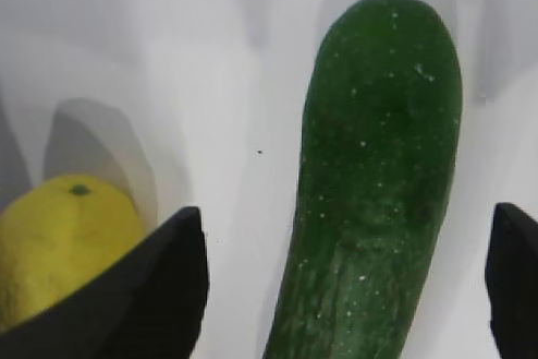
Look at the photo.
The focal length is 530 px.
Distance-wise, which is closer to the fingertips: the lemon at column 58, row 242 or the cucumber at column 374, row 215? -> Closer one's the cucumber.
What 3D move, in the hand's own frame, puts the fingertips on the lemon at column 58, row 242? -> It's 8.7 cm to the left, 2.7 cm down and 4.0 cm forward in the gripper's frame.
